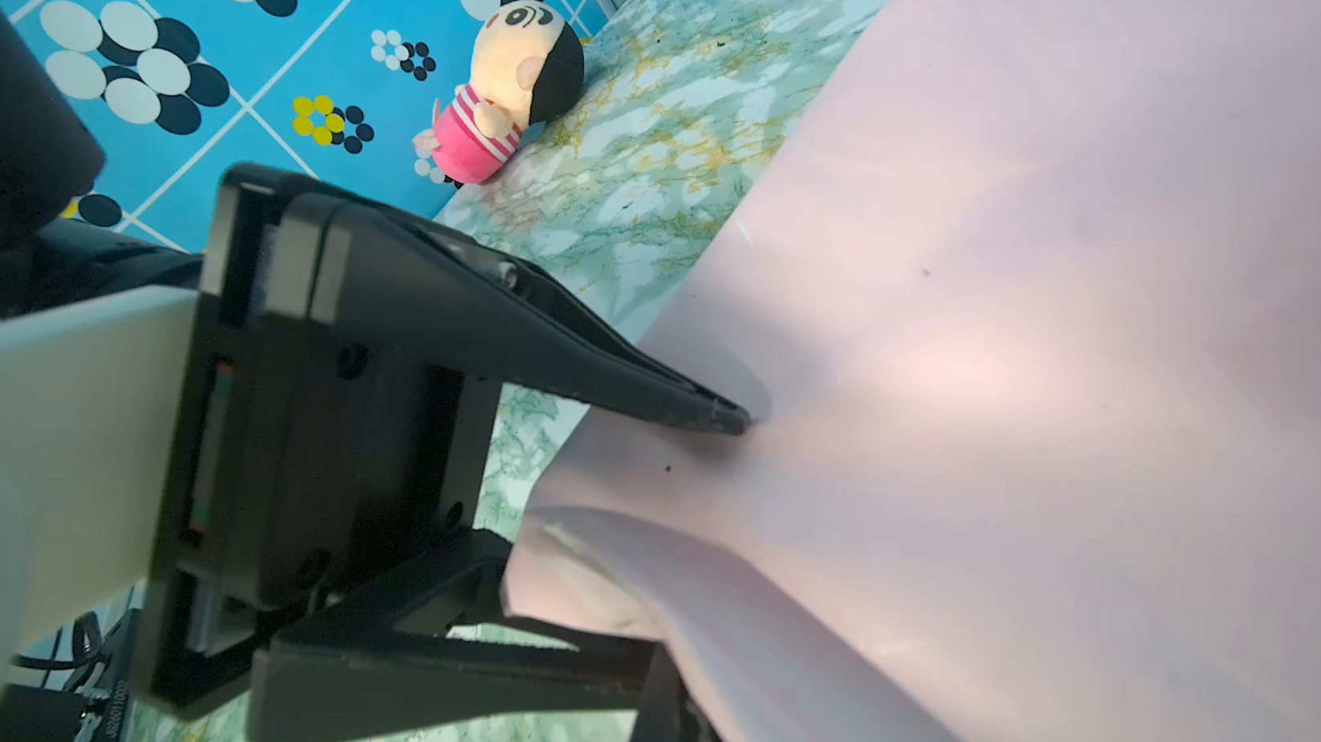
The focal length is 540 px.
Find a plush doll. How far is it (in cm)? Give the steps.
Position in the image: (520, 91)
Opposite edges: (455, 179), (560, 16)
Size in the image = √((560 − 455)² + (179 − 16)²) = 194 px
Physical size ≈ 17.1 cm
Distance from the camera = focal length × physical size ÷ size in the image = 540 × 17.1 ÷ 194 = 47.6 cm
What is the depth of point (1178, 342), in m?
0.08
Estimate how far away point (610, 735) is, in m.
0.17
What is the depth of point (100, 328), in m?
0.08
